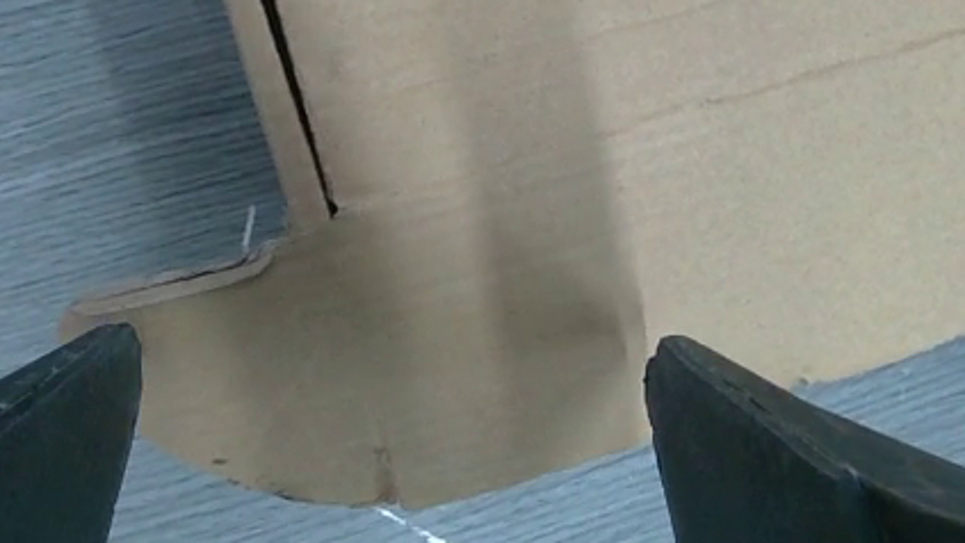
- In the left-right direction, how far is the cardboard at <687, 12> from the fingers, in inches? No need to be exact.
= right by 2
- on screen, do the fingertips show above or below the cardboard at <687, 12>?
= below
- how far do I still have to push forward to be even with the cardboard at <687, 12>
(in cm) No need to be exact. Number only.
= 4
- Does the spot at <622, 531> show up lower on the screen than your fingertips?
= yes
